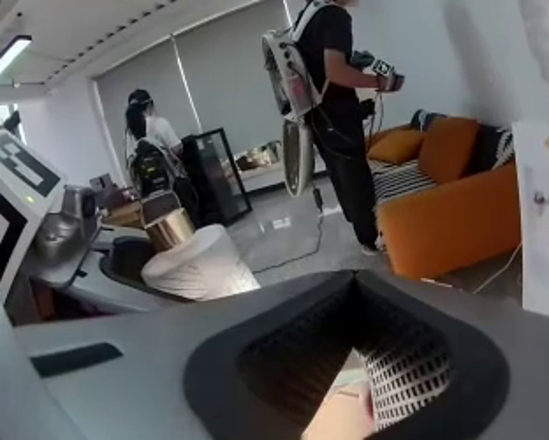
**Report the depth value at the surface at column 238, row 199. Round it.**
Roughly 3.4 metres from the viewpoint.

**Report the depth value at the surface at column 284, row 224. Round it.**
Roughly 2.6 metres from the viewpoint.

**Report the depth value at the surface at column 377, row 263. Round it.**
Roughly 1.6 metres from the viewpoint.

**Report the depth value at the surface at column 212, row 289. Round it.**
Roughly 0.2 metres from the viewpoint.

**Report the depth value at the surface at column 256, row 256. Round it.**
Roughly 2.3 metres from the viewpoint.

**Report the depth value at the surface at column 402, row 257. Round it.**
Roughly 1.0 metres from the viewpoint.

